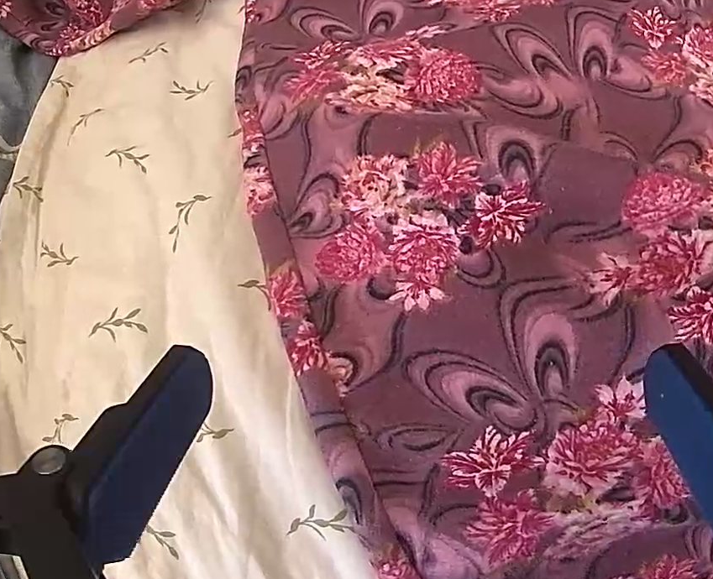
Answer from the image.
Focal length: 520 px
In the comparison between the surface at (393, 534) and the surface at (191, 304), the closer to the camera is the surface at (393, 534).
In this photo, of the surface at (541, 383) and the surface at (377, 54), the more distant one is the surface at (377, 54).
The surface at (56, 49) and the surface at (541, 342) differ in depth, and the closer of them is the surface at (541, 342).
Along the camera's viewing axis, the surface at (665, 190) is 13.7 centimeters out.
